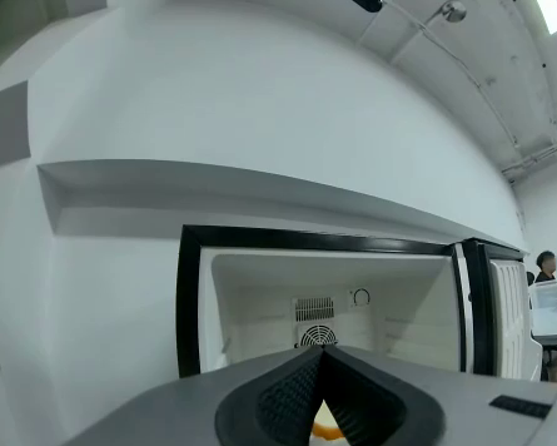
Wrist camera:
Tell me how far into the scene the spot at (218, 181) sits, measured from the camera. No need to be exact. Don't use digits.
fifty-two centimetres
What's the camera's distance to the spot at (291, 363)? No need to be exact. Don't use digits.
seven centimetres
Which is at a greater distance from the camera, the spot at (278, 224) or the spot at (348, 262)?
the spot at (278, 224)
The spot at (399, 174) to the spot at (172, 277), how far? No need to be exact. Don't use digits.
eighty-five centimetres
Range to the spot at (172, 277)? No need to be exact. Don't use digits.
forty-seven centimetres
